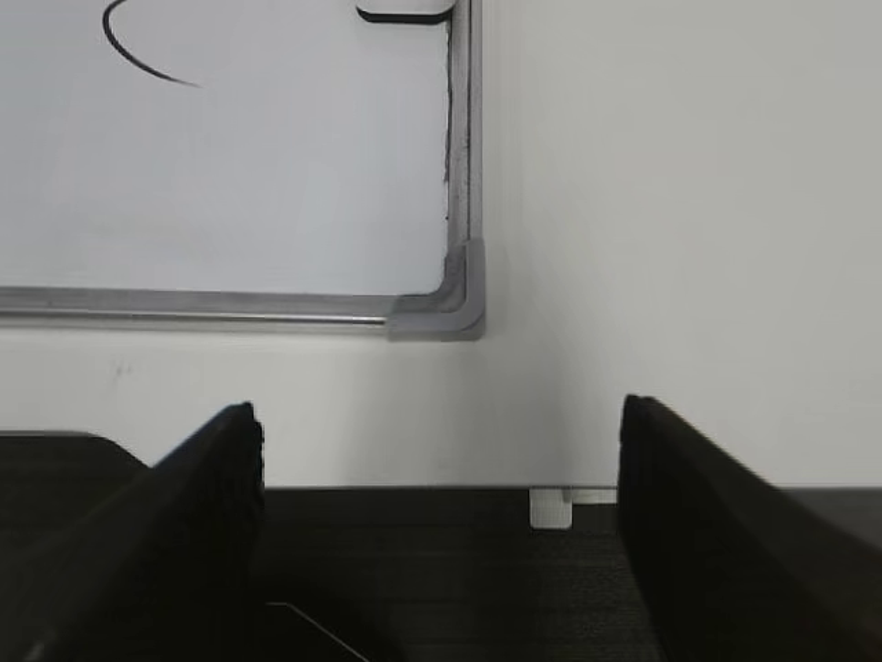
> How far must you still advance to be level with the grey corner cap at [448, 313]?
Roughly 18.9 centimetres
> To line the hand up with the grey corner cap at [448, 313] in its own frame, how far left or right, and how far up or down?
Right 0.9 centimetres; down 6.2 centimetres
